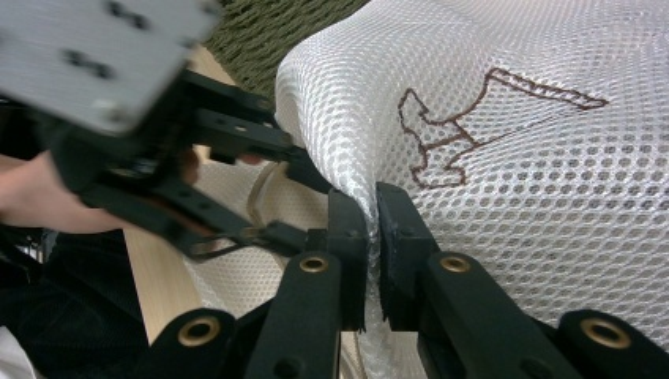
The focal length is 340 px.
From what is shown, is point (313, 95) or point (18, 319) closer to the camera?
point (313, 95)

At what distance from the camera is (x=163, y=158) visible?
0.153 m

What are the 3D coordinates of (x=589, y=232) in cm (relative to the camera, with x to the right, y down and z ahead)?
(9.3, 1.6, 12.5)

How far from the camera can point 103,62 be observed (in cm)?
10.3

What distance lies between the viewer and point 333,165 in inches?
4.28

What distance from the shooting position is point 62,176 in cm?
13.6

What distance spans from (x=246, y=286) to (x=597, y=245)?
0.623 ft

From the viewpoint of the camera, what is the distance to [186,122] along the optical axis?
6.56 inches

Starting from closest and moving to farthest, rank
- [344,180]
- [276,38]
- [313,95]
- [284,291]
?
[284,291], [344,180], [313,95], [276,38]

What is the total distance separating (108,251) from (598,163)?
0.378 m

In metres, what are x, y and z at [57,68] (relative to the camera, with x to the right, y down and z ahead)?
(-0.080, -0.035, 0.098)

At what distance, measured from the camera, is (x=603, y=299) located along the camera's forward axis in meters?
0.108

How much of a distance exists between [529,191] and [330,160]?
0.077m

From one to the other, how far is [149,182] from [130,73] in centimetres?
5.6

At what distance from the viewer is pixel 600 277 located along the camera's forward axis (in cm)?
10.6

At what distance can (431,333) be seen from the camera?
7.1 centimetres

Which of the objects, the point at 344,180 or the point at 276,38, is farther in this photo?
the point at 276,38
